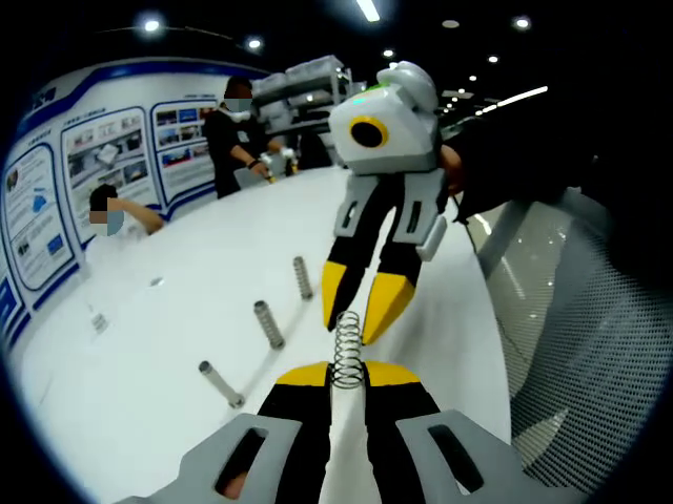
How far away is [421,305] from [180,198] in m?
2.467

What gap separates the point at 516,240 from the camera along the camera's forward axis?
0.844 ft

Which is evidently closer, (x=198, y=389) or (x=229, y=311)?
(x=198, y=389)

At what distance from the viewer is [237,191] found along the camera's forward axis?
1319 millimetres

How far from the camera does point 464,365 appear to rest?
0.538 feet

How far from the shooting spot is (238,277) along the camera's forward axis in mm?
344

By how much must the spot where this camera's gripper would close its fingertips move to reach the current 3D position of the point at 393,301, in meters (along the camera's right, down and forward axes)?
(0.028, -0.032, 0.012)

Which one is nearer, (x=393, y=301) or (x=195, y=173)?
(x=393, y=301)

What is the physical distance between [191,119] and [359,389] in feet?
9.128

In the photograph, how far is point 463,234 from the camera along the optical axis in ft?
1.296

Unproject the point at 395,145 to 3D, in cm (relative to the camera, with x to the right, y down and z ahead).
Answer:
(3.7, -7.6, 13.3)

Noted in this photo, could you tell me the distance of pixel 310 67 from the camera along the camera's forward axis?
5.727ft

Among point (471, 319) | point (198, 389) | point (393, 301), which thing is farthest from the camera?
point (471, 319)

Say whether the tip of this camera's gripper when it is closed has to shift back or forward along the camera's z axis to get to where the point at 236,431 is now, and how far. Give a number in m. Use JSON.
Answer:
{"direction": "back", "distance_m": 0.070}

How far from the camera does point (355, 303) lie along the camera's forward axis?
0.861ft

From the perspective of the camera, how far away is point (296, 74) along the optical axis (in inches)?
71.31

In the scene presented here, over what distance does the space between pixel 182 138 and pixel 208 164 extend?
0.492 m

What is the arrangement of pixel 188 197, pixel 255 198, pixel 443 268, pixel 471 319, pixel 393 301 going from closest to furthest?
pixel 393 301, pixel 471 319, pixel 443 268, pixel 255 198, pixel 188 197

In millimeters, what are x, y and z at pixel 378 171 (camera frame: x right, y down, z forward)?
(30, -69, 168)

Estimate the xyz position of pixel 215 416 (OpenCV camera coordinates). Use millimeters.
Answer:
(-112, 142, 137)

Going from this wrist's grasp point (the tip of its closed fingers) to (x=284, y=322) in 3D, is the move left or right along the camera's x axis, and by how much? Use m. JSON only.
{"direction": "left", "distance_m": 0.069}

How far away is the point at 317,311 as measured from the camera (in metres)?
0.259

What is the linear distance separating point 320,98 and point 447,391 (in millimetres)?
3998

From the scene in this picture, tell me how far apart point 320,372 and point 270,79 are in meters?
2.918

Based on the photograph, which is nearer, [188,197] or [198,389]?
[198,389]

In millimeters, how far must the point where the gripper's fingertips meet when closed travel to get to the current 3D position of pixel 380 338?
105

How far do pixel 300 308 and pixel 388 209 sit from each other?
16.1 centimetres
